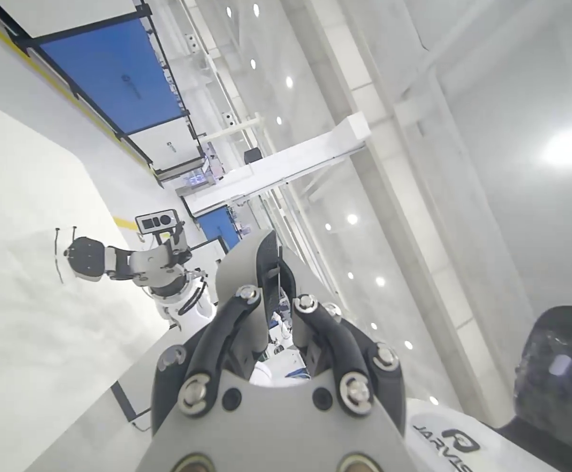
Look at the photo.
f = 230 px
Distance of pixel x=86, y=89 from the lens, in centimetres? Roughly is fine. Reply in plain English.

The distance from the camera to pixel x=86, y=89 is 151 cm.

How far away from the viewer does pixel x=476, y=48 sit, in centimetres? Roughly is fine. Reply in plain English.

The z-distance from the camera to pixel x=476, y=48 is 161 cm.

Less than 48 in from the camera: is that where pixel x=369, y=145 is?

No.

